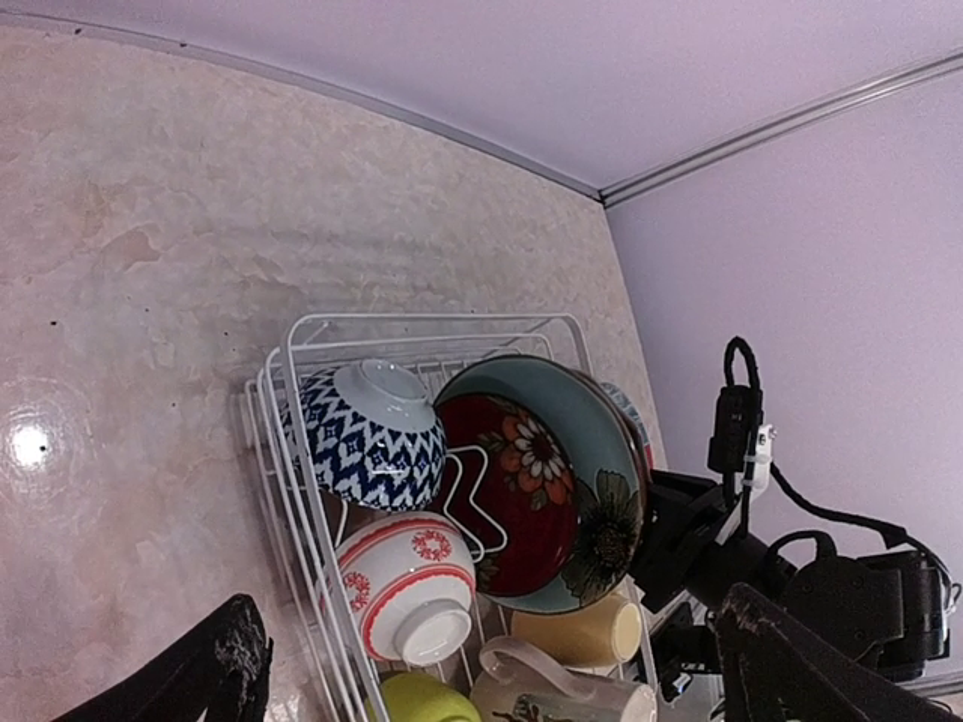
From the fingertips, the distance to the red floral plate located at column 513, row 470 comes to 0.268 m.
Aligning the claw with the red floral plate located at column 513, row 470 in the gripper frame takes 0.021 m to the right and 0.138 m down.
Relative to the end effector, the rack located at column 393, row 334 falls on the left.
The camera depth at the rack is 0.474 m.
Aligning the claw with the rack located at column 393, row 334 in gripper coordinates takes 0.080 m to the left and 0.099 m down.
